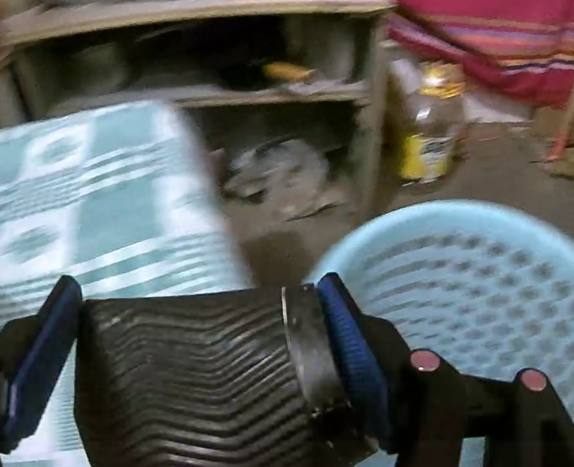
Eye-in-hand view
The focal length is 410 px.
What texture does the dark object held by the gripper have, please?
Ribbed, with wavy ridges
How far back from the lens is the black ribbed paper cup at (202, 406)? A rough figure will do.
10 centimetres
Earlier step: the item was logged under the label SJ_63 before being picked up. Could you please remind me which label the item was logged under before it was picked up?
The item was logged under the label SJ_63.
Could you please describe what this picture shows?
A gripper holds a dark ribbed cup-like object over a green and white patterned cloth, next to a light blue perforated basket, with shelves and a bottle blurred in the background.
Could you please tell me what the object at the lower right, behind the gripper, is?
A light blue basket
